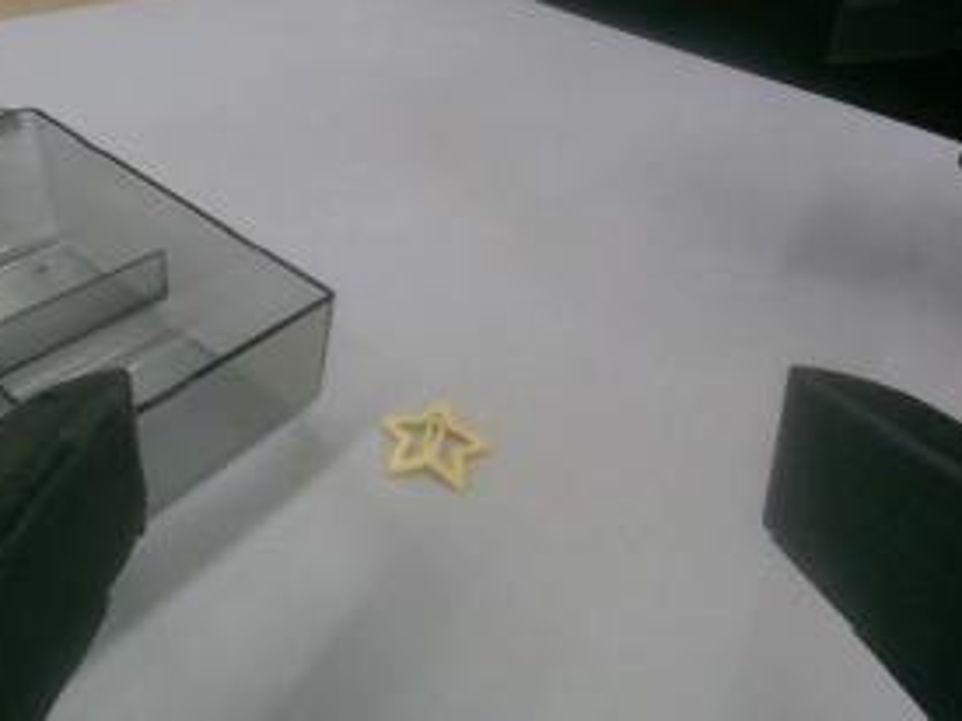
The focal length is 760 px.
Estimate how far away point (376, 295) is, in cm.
25.3
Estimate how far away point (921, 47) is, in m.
0.272
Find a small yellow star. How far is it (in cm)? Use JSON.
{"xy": [435, 446], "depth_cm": 20.3}
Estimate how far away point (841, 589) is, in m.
0.081
